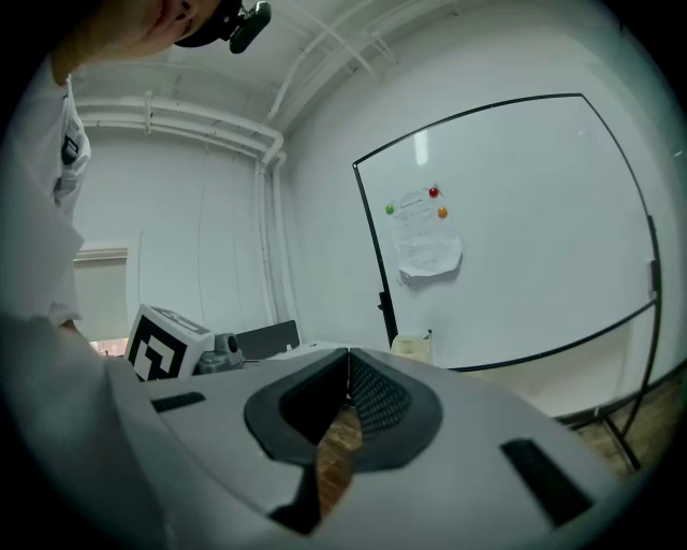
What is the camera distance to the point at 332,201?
4.337ft

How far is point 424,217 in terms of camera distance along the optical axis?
46.9cm

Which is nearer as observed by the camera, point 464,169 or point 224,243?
point 464,169

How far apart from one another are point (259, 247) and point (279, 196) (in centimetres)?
62.2

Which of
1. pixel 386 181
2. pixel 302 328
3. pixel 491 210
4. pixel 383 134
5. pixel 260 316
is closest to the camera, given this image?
pixel 491 210

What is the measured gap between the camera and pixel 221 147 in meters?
1.153

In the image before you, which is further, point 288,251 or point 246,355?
point 288,251

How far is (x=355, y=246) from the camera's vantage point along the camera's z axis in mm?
1192

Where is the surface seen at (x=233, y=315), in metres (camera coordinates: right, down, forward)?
(-0.872, 0.336, 1.094)

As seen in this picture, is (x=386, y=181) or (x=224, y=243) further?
(x=224, y=243)

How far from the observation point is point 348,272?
1234 millimetres

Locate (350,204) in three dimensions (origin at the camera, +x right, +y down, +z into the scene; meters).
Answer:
(0.039, -0.528, 1.213)

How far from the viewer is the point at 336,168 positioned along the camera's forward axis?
1.285 m

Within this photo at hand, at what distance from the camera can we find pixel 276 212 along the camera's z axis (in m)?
1.502

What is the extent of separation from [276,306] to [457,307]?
134.0cm

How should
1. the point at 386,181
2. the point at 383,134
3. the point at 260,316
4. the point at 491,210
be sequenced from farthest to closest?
the point at 260,316, the point at 383,134, the point at 386,181, the point at 491,210

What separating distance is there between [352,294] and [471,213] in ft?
3.114

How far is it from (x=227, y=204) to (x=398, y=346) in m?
1.628

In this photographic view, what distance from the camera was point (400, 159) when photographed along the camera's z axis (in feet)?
1.636

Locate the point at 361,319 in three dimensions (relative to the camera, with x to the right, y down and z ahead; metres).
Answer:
(0.117, 0.353, 1.173)

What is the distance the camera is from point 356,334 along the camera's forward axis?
1.195m

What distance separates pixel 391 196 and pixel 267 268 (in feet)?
3.881

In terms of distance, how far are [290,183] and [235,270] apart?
1.157 m
